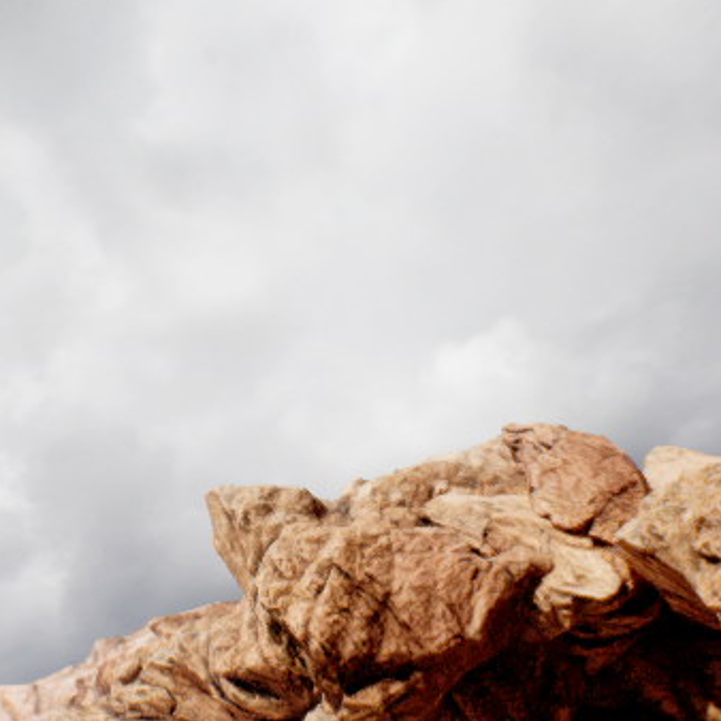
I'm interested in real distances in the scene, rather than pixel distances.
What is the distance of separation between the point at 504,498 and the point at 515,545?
8666 millimetres

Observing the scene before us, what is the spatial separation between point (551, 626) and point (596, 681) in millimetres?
19909

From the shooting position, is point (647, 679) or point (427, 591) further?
point (647, 679)

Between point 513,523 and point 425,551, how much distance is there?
11488 millimetres

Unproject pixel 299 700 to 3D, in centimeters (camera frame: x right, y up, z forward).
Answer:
(-740, -3928, 7663)

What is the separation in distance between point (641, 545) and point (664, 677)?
73.7ft

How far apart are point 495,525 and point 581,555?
792cm

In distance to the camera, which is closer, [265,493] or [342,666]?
[342,666]

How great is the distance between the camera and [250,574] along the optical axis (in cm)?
6848

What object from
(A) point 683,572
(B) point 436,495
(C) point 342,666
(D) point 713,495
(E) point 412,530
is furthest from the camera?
(B) point 436,495

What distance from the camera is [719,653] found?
236 feet

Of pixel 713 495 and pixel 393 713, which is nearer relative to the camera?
pixel 713 495

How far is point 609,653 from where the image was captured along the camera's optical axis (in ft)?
234

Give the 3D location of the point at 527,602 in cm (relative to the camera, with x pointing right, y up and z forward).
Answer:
(1439, -2175, 6292)

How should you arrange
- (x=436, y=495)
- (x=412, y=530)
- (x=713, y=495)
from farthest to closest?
(x=436, y=495)
(x=412, y=530)
(x=713, y=495)

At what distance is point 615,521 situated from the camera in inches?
2705

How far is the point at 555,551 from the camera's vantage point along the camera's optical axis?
221 feet

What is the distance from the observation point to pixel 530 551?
66350 mm

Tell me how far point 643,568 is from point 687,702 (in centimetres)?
1992

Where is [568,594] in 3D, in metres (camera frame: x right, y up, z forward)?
(18.17, -21.24, 64.22)

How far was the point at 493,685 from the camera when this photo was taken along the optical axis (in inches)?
2541

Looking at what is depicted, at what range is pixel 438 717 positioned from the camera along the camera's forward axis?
65.2 metres

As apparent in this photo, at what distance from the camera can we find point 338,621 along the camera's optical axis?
191ft
